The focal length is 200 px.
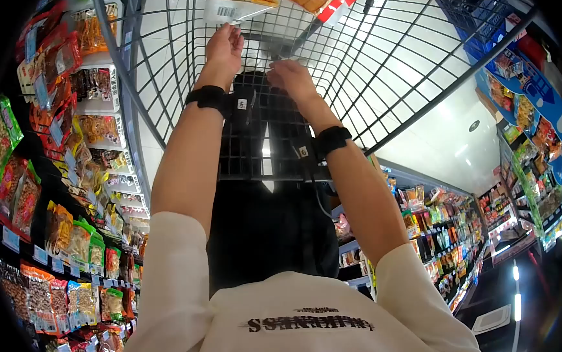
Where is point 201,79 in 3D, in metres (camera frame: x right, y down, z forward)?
(-0.126, -0.151, 0.268)

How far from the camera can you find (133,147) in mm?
907

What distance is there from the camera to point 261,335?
0.132 m

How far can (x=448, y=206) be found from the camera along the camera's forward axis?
2.521m

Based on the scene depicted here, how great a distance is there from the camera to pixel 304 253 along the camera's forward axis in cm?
48.3

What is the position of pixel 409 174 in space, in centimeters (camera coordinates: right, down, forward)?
(144.9, -2.2, 190.1)

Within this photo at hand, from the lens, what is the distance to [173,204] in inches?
7.79

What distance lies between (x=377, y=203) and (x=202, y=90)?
297mm

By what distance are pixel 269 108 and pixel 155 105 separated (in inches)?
18.99

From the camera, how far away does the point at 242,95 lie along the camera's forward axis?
47.5 cm

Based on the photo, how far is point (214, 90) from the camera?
10.25 inches

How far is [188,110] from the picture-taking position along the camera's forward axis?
9.66 inches

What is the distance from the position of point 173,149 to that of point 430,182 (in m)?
2.839

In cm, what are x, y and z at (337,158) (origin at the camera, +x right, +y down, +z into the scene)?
(8.8, -2.7, 30.3)

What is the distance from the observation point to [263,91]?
1.664ft
